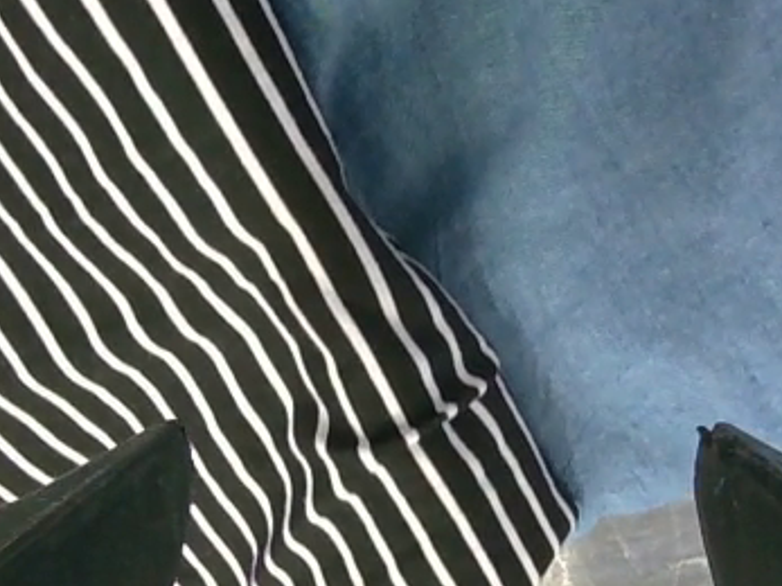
Question: How far am I from the striped cloth located at (70, 194), measured at the fingertips? Round it.
Answer: approx. 10 centimeters

